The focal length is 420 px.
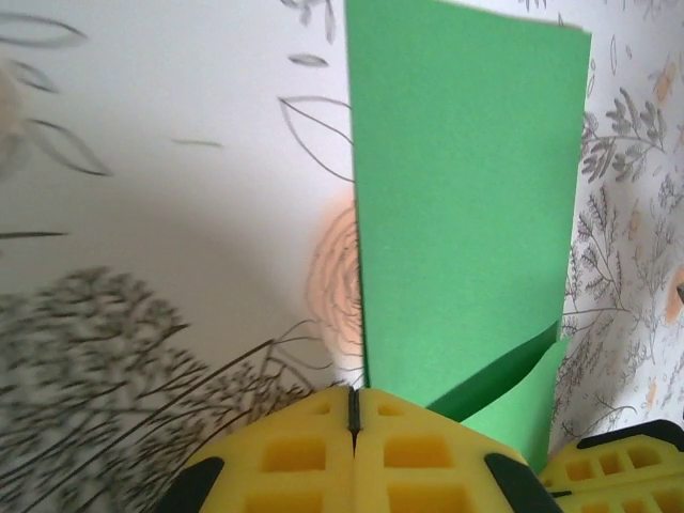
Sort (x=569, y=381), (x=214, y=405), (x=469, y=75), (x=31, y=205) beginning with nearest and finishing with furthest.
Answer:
1. (x=31, y=205)
2. (x=214, y=405)
3. (x=469, y=75)
4. (x=569, y=381)

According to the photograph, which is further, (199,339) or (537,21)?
(537,21)

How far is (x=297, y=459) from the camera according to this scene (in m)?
0.072

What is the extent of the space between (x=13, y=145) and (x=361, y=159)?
0.059 metres

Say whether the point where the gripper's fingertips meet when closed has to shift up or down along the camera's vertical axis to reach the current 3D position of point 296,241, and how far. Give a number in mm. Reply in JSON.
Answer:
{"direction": "up", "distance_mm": 38}

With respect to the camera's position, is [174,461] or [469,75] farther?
[469,75]

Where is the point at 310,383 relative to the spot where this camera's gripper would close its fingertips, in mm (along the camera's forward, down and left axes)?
(-3, -7, 10)

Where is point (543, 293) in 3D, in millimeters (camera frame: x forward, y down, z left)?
(148, 13, -71)

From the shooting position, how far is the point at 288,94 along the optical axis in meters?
0.076

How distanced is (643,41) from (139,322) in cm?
20.6

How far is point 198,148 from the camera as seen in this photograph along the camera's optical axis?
0.222 ft

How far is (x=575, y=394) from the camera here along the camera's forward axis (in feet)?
0.615

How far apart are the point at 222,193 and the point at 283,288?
2.2 cm

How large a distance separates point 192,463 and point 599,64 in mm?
172

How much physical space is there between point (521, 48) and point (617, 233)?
0.109 metres

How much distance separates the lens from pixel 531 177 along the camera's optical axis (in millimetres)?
130

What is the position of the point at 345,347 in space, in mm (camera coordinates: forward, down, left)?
(96, 21, 0)

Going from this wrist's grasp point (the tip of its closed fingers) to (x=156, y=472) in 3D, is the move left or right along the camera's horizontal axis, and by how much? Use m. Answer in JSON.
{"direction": "left", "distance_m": 0.035}

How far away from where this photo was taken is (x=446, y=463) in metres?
0.068

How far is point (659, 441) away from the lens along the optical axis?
0.530ft

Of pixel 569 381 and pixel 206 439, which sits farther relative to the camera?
pixel 569 381

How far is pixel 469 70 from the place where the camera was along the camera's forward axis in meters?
0.104

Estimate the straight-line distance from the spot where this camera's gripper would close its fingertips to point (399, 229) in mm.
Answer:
43

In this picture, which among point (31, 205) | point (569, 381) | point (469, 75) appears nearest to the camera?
point (31, 205)

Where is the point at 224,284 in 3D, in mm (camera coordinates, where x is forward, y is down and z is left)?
(75, 5, 22)

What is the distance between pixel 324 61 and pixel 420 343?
0.238 feet

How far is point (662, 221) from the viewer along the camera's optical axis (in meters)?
0.219
